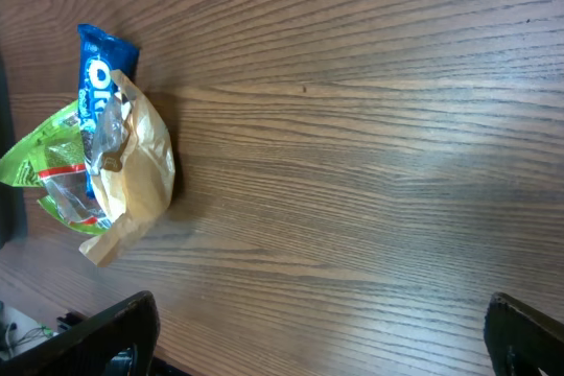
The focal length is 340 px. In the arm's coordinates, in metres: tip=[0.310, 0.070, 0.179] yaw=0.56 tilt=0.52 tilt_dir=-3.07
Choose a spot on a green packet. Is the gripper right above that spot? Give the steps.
Green packet: at (43, 162)
Where the gripper would land: (431, 189)
Error right in the image ≈ -0.428 m
Error up in the image ≈ 0.001 m
Image right, in the arm's axes = (cos(yaw), sin(yaw)) = (cos(0.56), sin(0.56)) = (0.847, 0.531)
Image up, in the arm's axes = (-sin(yaw), cos(yaw)) = (-0.531, 0.847)
Move = error right × image right + error up × image up = -0.428 × (0.847, 0.531) + 0.001 × (-0.531, 0.847) = (-0.363, -0.226) m
New position = tip + move = (0.310, 0.070) + (-0.363, -0.226) = (-0.053, -0.156) m
Length of the move = √((-0.363)² + (-0.226)²) = 0.428 m
Lined up (within 0.02 m)? 0.428 ≥ 0.02, so no
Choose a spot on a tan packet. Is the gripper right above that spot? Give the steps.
Tan packet: at (131, 188)
Where the gripper would land: (431, 189)
Error right in the image ≈ -0.271 m
Error up in the image ≈ -0.014 m
Image right, in the arm's axes = (cos(yaw), sin(yaw)) = (cos(0.56), sin(0.56)) = (0.847, 0.531)
Image up, in the arm's axes = (-sin(yaw), cos(yaw)) = (-0.531, 0.847)
Move = error right × image right + error up × image up = -0.271 × (0.847, 0.531) + (-0.014) × (-0.531, 0.847) = (-0.222, -0.156) m
New position = tip + move = (0.310, 0.070) + (-0.222, -0.156) = (0.088, -0.086) m
Length of the move = √((-0.222)² + (-0.156)²) = 0.271 m
Lined up (within 0.02 m)? 0.271 ≥ 0.02, so no
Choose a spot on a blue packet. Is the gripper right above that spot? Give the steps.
Blue packet: at (110, 53)
Where the gripper would land: (431, 189)
Error right in the image ≈ -0.344 m
Error up in the image ≈ 0.122 m
Image right, in the arm's axes = (cos(yaw), sin(yaw)) = (cos(0.56), sin(0.56)) = (0.847, 0.531)
Image up, in the arm's axes = (-sin(yaw), cos(yaw)) = (-0.531, 0.847)
Move = error right × image right + error up × image up = -0.344 × (0.847, 0.531) + 0.122 × (-0.531, 0.847) = (-0.356, -0.079) m
New position = tip + move = (0.310, 0.070) + (-0.356, -0.079) = (-0.046, -0.009) m
Length of the move = √((-0.356)² + (-0.079)²) = 0.365 m
Lined up (within 0.02 m)? 0.365 ≥ 0.02, so no
